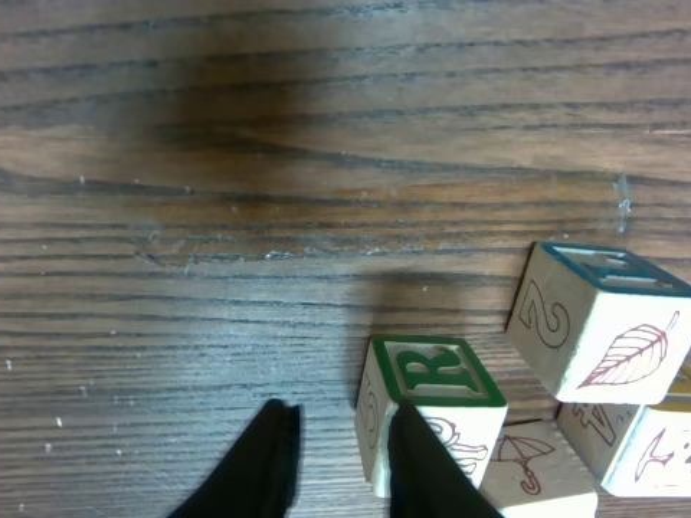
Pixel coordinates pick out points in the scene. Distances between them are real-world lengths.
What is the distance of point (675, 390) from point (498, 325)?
5.0 cm

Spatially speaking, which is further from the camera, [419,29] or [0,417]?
[0,417]

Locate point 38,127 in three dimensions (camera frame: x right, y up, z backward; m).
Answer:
(-0.069, 0.029, -0.101)

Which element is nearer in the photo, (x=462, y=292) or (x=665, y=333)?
(x=665, y=333)

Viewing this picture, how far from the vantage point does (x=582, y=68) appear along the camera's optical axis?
113 mm

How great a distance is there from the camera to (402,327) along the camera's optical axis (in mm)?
135

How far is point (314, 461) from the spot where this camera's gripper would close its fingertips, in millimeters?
66

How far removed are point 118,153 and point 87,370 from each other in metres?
0.063

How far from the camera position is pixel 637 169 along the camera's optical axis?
0.125 metres

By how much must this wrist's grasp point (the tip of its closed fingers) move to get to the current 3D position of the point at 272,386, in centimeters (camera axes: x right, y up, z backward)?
(-1.7, -0.4, -4.3)

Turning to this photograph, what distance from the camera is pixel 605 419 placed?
0.135m

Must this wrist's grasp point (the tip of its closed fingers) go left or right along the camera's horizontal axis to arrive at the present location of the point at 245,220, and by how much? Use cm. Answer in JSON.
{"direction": "left", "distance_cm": 2.0}

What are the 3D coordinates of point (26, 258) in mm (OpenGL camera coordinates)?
(-79, 0, -112)

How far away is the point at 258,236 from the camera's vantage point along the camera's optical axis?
119mm

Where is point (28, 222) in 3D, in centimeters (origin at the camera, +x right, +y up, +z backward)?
(-7.6, 0.9, -10.9)

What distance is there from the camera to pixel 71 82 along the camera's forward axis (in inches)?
3.88

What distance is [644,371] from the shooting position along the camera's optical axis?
4.46 inches

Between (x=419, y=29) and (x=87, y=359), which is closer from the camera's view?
(x=419, y=29)

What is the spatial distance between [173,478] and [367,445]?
0.222 feet

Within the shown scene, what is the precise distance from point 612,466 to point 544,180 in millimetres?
81

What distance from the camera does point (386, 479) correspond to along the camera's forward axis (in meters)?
0.119

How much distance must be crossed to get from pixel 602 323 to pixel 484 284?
3.4cm

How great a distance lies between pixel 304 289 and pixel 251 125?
0.045m

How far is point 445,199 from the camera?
121mm

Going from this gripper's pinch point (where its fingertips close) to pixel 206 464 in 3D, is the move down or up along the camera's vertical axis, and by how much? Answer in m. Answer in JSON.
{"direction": "down", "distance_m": 0.031}
